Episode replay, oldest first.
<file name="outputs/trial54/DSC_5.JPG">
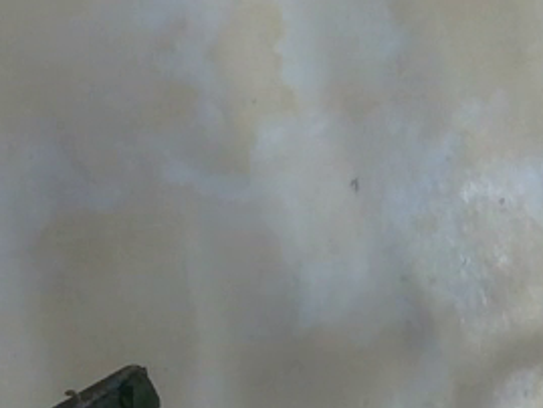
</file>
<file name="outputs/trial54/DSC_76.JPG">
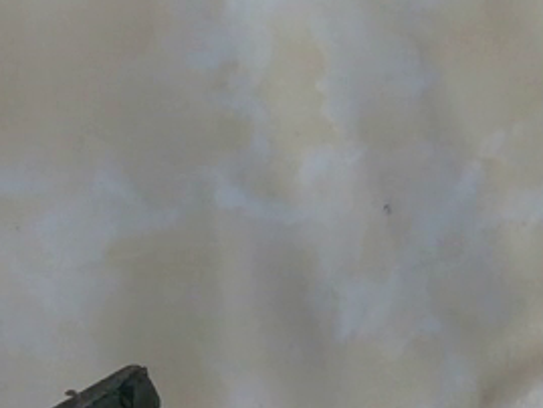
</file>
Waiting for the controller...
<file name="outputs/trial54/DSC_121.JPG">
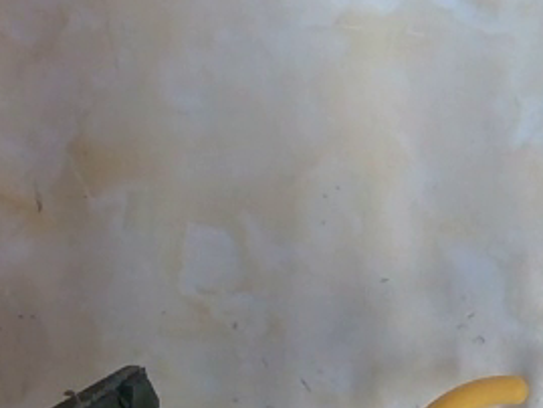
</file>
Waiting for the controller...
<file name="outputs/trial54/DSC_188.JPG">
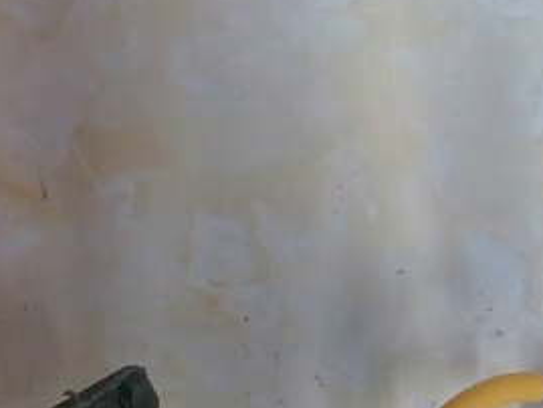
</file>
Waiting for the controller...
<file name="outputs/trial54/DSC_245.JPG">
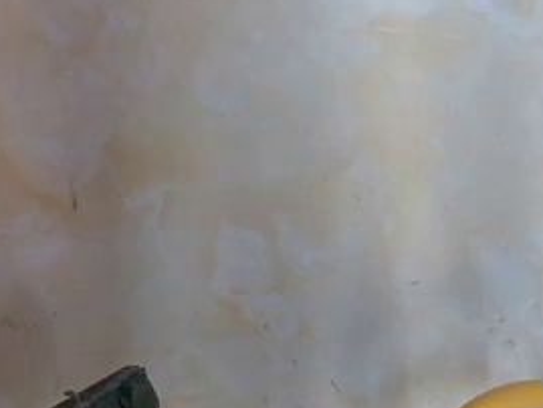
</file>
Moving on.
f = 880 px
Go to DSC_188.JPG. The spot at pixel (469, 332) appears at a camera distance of 20.6 centimetres.
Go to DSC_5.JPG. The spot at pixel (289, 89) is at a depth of 18.1 centimetres.
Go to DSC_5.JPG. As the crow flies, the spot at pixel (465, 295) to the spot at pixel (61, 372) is 8.5 centimetres.
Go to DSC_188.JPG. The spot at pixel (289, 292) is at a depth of 20.5 centimetres.
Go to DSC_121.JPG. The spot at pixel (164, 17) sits 21.5 centimetres from the camera.
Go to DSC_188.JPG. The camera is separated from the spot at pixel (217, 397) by 20.3 centimetres.
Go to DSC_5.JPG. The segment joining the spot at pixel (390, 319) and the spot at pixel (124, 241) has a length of 5.7 centimetres.
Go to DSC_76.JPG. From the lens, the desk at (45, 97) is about 19.3 centimetres away.
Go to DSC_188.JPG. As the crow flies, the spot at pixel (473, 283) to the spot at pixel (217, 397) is 6.6 centimetres.
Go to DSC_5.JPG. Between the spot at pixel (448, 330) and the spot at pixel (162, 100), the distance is 7.7 centimetres.
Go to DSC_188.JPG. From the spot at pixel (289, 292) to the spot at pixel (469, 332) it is 4.5 centimetres.
